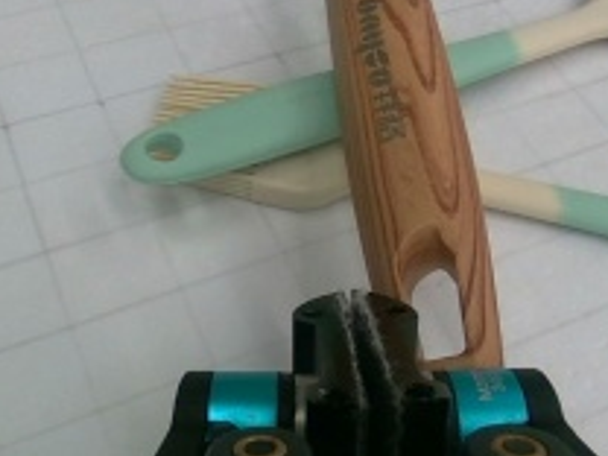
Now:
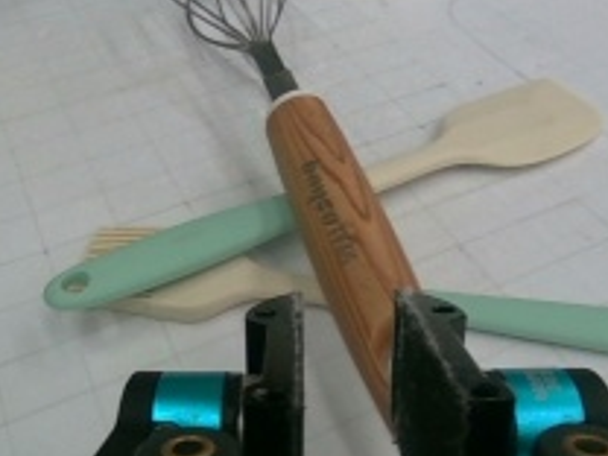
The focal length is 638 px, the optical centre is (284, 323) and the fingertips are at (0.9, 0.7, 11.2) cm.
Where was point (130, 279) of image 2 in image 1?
[229, 149]
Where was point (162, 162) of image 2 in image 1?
out of view
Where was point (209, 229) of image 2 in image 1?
[314, 94]
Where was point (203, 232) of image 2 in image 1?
[307, 97]
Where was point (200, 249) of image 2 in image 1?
[309, 120]
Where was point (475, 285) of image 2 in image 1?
out of view
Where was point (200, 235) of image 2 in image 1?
[305, 101]
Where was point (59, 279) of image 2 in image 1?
[141, 140]
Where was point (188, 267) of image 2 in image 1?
[300, 141]
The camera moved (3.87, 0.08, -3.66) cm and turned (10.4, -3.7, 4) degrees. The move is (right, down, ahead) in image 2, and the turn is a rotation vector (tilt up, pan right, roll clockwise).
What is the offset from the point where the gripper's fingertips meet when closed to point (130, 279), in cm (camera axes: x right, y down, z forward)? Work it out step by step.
Match in image 1: (229, 149)
Lens distortion: small
With the camera's turn undone = (229, 149) rotated by (-10.4, 3.7, -4) degrees = (264, 272)
Parallax in x = 264 − 130 = 134 px
Pixels from centre = 264 − 284 = -20 px
Depth = (focal length × move right − pixels from centre × move ahead) / parallax = (638 × 3.87 − (-20) × (-3.66)) / 134 = (2469.06 − 73.2) / 134 = 2395.86 / 134 = 17.9 cm
Right of the camera = (x − centre x) × depth / focal length = (130 − 284) × 17.9 / 638 = -4.3 cm
Down from the camera = (y − centre y) × depth / focal length = (279 − 323) × 17.9 / 638 = -1.2 cm
From the fingertips = (right, down, depth) − fingertips = (-4.3, -1.2, 17.9) − (0.9, 0.7, 11.2) = (-5.2, -1.9, 6.7) cm
Between the fingers? no
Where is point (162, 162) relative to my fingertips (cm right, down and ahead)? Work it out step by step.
Match in image 1: out of view, so can't triangulate
Estimated depth ≈ 23.0 cm
Right of the camera = (x − centre x) × depth / focal length = (162 − 284) × 23.0 / 638 = -4.4 cm
Down from the camera = (y − centre y) × depth / focal length = (162 − 323) × 23.0 / 638 = -5.8 cm
From the fingertips = (right, down, depth) − fingertips = (-4.4, -5.8, 23.0) − (0.9, 0.7, 11.2) = (-5.3, -6.5, 11.8) cm
Between the fingers? no
